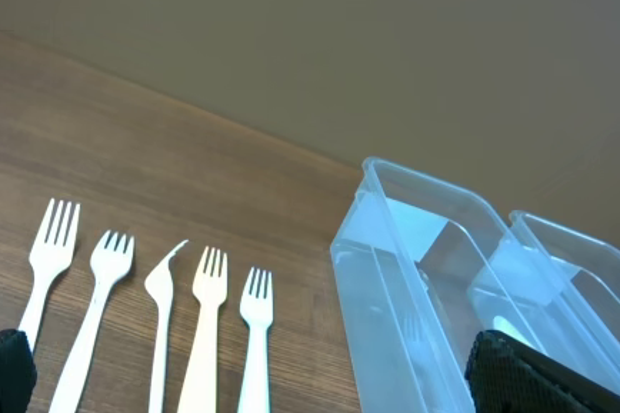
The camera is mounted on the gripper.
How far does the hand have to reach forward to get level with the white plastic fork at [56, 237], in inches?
8.4 in.
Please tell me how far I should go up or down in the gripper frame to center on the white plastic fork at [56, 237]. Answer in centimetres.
10.7 cm down.
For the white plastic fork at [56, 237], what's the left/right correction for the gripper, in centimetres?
14.4 cm to the left.
